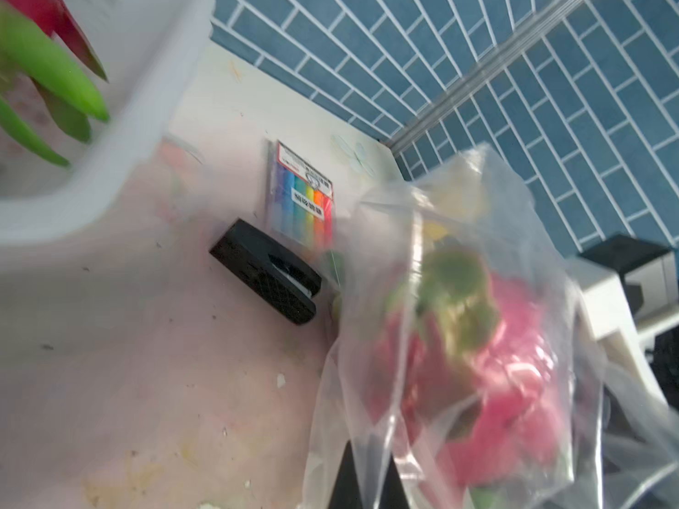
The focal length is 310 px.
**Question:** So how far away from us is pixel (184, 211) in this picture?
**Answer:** 26.8 cm

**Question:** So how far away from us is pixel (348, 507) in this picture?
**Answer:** 6.2 cm

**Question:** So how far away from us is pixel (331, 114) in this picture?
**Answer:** 58.8 cm

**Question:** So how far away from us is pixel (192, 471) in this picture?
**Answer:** 19.0 cm

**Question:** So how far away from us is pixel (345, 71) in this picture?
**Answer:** 57.0 cm

